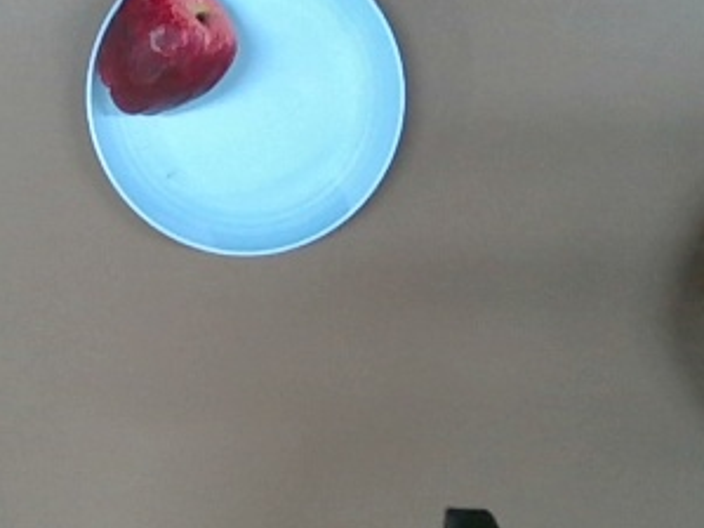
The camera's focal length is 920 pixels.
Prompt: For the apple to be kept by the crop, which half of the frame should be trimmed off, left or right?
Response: right

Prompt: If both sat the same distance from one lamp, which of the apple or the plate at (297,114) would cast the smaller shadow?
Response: the apple

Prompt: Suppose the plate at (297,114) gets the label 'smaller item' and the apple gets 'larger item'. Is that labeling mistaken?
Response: yes

